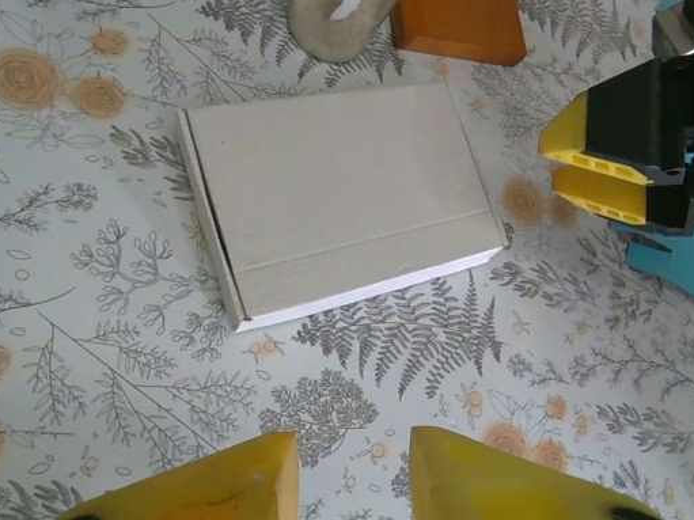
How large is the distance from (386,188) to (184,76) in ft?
0.495

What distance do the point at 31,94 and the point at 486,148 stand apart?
323mm

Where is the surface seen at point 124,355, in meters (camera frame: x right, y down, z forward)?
(-0.124, 0.053, 0.292)

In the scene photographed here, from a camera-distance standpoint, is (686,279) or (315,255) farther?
(686,279)

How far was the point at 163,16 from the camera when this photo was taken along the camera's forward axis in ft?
1.144

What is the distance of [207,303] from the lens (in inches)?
12.43

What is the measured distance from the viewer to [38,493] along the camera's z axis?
262 mm

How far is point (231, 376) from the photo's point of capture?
311 mm

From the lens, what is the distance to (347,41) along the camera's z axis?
370 mm

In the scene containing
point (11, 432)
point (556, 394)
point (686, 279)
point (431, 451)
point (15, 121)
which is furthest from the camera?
point (686, 279)

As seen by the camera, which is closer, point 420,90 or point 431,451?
point 431,451

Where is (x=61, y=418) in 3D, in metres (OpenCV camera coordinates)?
(-0.149, 0.083, 0.273)

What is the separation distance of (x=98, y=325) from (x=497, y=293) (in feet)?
0.899

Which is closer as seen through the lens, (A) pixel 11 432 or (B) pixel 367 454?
(A) pixel 11 432

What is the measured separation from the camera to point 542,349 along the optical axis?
1.323 feet

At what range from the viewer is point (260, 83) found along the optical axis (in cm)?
36.4

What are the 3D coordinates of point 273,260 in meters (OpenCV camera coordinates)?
(-0.042, 0.000, 0.305)

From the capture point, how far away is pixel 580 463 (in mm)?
392

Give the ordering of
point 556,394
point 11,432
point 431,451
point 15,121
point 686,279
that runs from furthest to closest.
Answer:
point 686,279 → point 556,394 → point 15,121 → point 11,432 → point 431,451

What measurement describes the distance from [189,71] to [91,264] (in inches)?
5.59

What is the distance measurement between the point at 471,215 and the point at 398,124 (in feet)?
0.265

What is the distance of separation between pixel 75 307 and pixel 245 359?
0.323ft

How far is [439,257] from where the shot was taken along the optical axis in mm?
350
